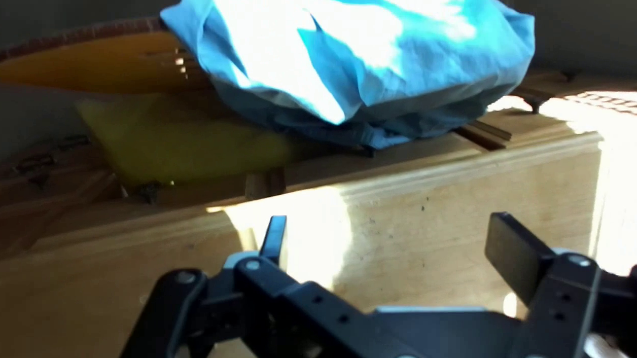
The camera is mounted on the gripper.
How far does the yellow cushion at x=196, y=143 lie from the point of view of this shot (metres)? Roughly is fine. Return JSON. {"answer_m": 0.55}
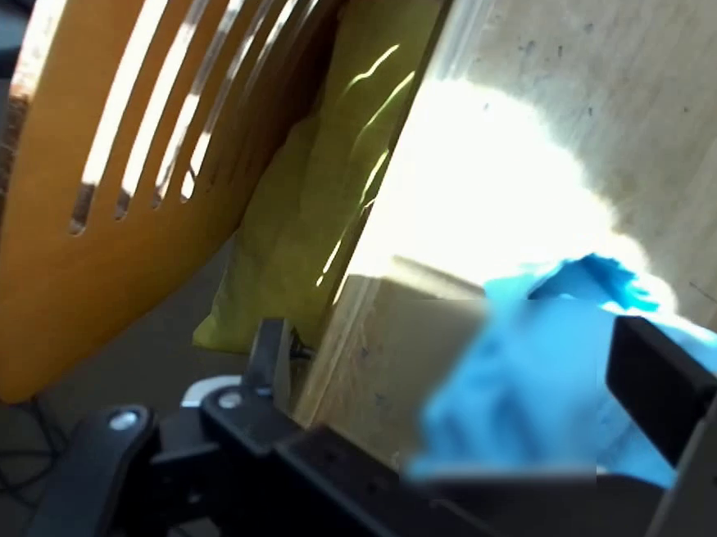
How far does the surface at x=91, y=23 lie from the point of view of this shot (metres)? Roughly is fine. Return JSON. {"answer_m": 0.25}
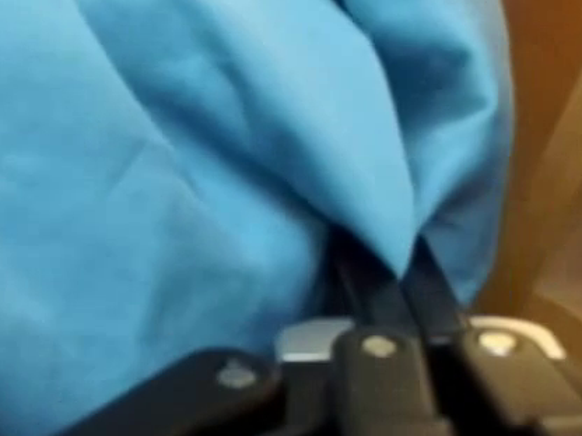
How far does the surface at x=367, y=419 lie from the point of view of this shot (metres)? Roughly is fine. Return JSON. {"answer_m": 0.11}
